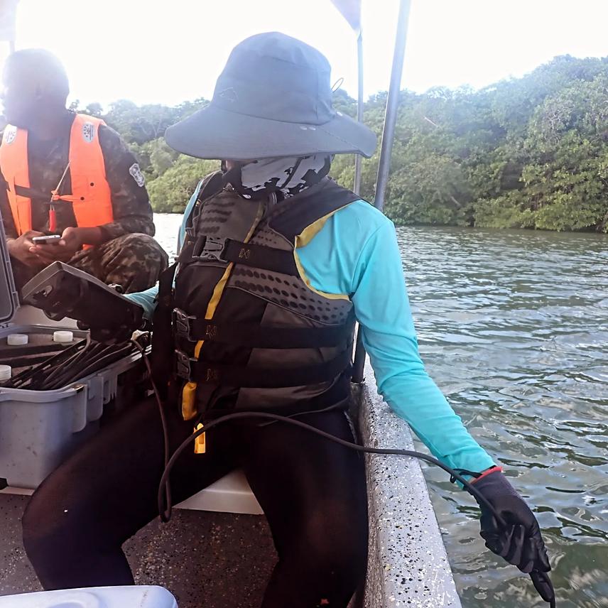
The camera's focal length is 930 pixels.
What's the straight distance from the black glove seen at (516, 527) over to the teal long sleeve shirt seen at (382, 324), in centimetres? Reply in plain English.
47 cm or so.
How far is the black life vest seen at (253, 308) located from the point at (345, 210), in centimetres? Reply in plain English.
Roughly 27 cm.
Straight-line distance, the point at (276, 401) to the point at (62, 186), in centimetres? Reply in plain English.
The distance is about 124 cm.
